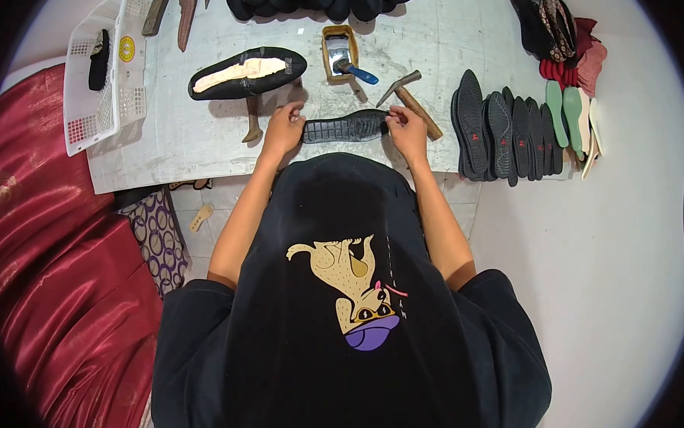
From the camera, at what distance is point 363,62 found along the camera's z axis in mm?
494

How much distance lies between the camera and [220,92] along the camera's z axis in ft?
1.149

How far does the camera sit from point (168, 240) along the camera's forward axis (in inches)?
46.46

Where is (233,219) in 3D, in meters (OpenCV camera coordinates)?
(-0.189, 0.010, 0.382)

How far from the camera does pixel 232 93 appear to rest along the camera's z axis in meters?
0.354

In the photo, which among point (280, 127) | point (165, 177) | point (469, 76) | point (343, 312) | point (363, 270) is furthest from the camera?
point (165, 177)

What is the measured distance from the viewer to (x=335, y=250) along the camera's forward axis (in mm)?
278

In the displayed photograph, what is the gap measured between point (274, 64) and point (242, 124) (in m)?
0.263

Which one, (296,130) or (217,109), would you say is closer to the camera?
(296,130)

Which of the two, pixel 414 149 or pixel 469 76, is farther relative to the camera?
pixel 469 76

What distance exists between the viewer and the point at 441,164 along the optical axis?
613 mm

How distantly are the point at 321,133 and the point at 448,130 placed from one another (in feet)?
1.119

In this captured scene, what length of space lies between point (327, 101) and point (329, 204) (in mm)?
323

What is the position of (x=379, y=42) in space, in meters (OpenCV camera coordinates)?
(0.093, -0.426, 0.469)

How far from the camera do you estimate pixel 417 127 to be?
444mm

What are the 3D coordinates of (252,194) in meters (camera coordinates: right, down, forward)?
(-0.158, -0.035, 0.395)

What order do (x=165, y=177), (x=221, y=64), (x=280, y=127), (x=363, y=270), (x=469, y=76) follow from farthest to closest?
(x=165, y=177) → (x=469, y=76) → (x=280, y=127) → (x=221, y=64) → (x=363, y=270)

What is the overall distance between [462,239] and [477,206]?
1320mm

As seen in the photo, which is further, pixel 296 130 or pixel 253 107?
pixel 253 107

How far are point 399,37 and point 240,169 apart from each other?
1.777ft

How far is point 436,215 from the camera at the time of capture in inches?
16.24

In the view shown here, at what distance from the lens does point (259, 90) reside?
0.339 meters

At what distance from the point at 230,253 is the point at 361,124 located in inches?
16.72
